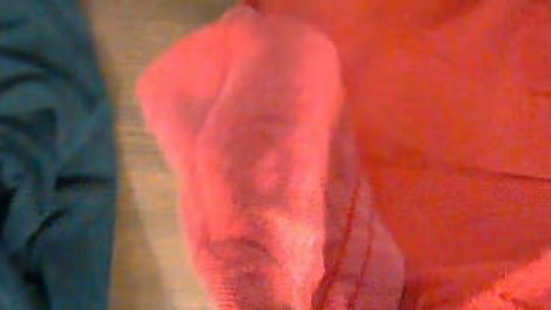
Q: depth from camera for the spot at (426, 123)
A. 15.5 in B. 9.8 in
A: B.
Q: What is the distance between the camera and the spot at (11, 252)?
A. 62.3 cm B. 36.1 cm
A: B.
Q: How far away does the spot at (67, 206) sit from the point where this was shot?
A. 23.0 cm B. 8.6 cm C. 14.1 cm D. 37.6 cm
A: D.
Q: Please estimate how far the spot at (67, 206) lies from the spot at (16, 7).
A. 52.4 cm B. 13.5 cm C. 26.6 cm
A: B.
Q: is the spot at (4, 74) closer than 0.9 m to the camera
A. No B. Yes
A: B.
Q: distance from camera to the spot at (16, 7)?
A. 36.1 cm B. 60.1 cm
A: A.
